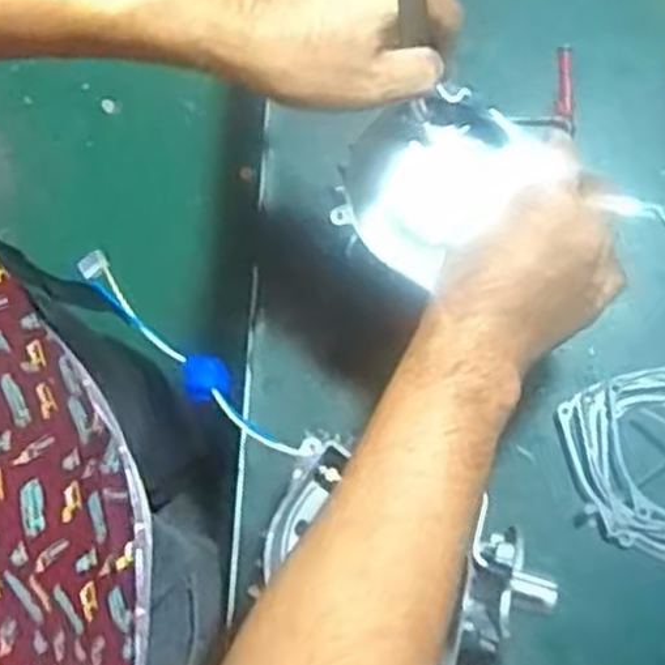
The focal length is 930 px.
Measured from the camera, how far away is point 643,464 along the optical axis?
695 millimetres

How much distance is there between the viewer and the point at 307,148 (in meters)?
0.75

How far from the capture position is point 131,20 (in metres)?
0.38

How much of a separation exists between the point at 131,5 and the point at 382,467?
0.744 feet

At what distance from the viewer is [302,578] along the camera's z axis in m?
0.40

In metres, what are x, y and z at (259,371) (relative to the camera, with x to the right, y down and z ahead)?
(-0.055, 0.027, 0.742)

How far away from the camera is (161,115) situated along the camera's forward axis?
1.54m

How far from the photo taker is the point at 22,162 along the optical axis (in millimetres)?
1570

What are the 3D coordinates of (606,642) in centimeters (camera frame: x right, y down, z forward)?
(19.9, 21.8, 69.2)

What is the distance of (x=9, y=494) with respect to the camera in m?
0.36

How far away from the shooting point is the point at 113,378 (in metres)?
1.07

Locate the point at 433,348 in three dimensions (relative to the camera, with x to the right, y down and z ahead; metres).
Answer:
(0.050, 0.006, 0.459)

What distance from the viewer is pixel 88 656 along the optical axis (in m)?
0.37
